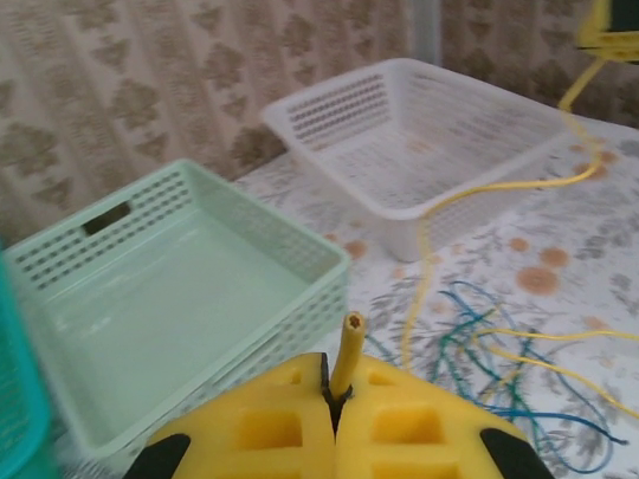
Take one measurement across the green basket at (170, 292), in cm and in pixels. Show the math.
Physical size ≈ 25.4 cm
Edges: (46, 369), (307, 230)
Apparent size = √((307 - 46)² + (369 - 230)²) = 296 px
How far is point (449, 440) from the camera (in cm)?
6.7
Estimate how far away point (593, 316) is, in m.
0.42
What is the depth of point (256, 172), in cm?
73.9
